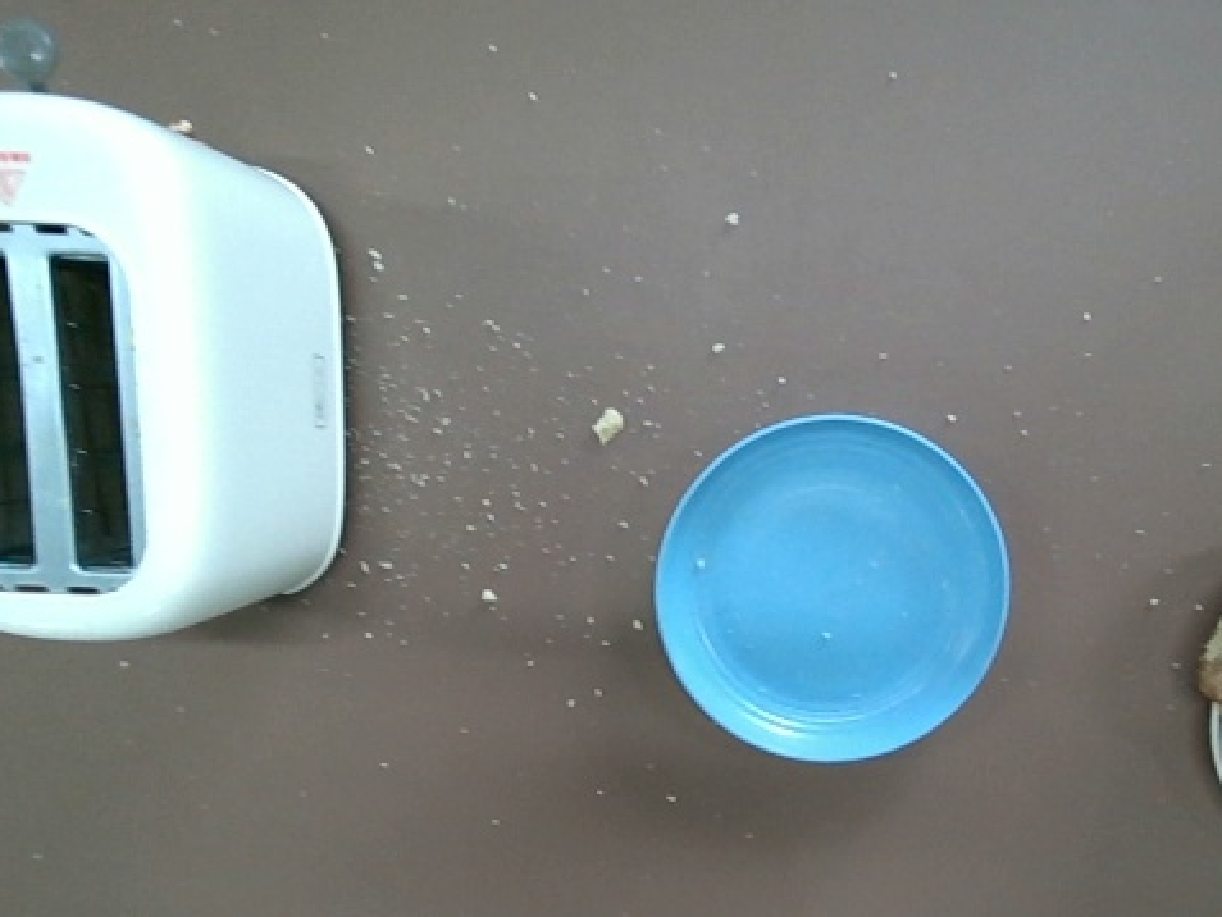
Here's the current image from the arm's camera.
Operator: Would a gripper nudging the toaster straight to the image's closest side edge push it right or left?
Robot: Left
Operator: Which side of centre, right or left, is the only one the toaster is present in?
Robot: Left
